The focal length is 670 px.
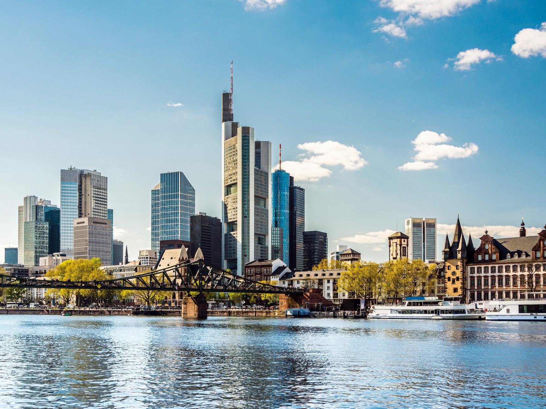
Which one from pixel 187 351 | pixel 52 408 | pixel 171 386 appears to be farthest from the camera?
pixel 187 351

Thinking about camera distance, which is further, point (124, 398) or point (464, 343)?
point (464, 343)

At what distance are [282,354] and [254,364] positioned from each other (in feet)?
28.8

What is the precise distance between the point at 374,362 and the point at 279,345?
67.6ft

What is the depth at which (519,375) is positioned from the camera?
165 feet

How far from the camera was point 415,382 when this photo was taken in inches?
1874

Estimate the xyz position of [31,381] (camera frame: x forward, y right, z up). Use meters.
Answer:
(48.34, -17.24, -12.68)

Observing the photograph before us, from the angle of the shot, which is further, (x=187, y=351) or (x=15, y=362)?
(x=187, y=351)

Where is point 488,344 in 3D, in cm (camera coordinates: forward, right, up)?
(7518, 2415, -1574)

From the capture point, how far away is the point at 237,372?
53155 mm

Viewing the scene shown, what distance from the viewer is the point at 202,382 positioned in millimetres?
47929

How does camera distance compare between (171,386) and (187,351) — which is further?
(187,351)

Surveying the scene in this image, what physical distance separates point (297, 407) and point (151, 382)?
534 inches

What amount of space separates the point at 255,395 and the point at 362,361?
19.5 m

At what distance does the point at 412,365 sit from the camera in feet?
186

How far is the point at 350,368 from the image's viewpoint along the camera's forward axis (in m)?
55.7

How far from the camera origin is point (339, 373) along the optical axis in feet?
172

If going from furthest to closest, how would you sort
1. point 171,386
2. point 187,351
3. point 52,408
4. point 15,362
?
point 187,351, point 15,362, point 171,386, point 52,408

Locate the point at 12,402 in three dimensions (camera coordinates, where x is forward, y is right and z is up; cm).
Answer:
(4010, -1543, -1174)

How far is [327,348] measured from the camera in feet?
242

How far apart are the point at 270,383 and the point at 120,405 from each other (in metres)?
12.0

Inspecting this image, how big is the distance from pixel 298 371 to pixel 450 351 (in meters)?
22.4

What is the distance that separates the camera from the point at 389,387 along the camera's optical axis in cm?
4532
